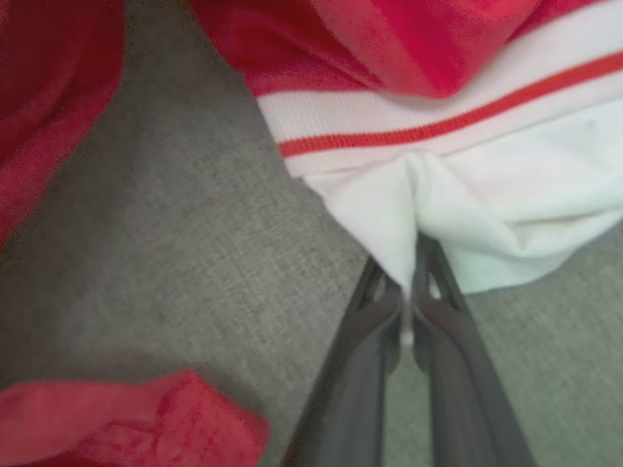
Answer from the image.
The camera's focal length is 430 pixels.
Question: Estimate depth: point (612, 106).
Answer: Seen from the camera, point (612, 106) lies at a depth of 2.8 in.

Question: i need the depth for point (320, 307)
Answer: Judging by eye, point (320, 307) is 4.0 in from the camera.

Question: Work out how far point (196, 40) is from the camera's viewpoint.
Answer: Relative to the camera, point (196, 40) sits at a depth of 4.2 in.

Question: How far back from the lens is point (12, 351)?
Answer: Point (12, 351) is at a depth of 4.5 in.

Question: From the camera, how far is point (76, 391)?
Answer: The depth of point (76, 391) is 3.9 in.

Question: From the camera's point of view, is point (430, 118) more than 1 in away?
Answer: Yes.

